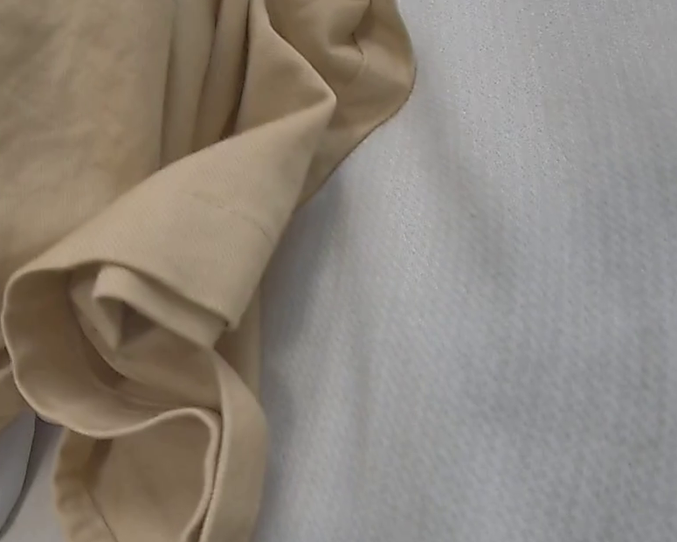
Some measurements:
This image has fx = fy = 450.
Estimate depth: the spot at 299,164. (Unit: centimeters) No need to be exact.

about 9 cm

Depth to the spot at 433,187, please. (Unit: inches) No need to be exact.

about 4 in

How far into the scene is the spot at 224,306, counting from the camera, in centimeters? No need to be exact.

about 7 cm

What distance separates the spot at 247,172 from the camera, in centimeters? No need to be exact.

about 8 cm

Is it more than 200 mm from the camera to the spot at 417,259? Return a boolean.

false

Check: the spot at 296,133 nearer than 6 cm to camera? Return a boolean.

false

